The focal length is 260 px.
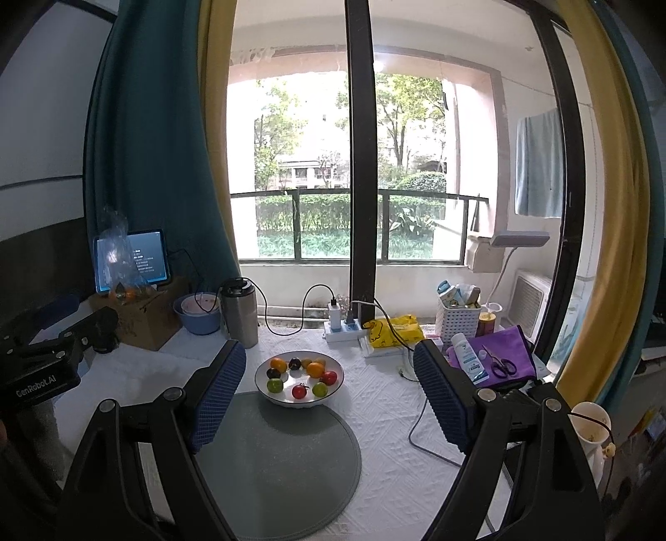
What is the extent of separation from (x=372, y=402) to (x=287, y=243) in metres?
1.905

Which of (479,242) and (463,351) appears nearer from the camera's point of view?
(463,351)

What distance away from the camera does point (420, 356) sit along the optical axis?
115 millimetres

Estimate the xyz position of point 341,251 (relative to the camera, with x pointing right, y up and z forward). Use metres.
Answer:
(0.108, 0.175, 2.239)

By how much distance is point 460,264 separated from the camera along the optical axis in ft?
7.005

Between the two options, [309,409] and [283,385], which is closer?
[309,409]

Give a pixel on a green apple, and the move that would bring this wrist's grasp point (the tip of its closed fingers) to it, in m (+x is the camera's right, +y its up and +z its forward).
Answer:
(274,386), offset (-0.104, -0.180, 0.316)

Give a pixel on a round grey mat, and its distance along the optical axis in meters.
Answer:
(282, 454), 0.320 meters

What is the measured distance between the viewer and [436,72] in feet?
4.905

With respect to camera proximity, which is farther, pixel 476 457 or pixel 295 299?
pixel 295 299

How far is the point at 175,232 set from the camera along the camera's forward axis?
2.280ft

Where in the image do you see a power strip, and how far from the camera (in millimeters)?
(343, 329), 660 millimeters

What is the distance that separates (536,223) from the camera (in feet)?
5.140

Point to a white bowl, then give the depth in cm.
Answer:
(297, 402), 43.2 cm

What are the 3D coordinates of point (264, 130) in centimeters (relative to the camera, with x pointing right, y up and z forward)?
(-51.4, 114.4, 179.8)

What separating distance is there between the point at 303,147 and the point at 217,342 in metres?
1.698

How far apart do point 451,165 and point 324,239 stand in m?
1.281

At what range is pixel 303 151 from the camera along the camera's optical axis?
73.46 inches

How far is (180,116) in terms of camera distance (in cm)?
51.5

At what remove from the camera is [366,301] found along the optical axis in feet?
2.130

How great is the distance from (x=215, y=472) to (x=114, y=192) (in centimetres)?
84.9
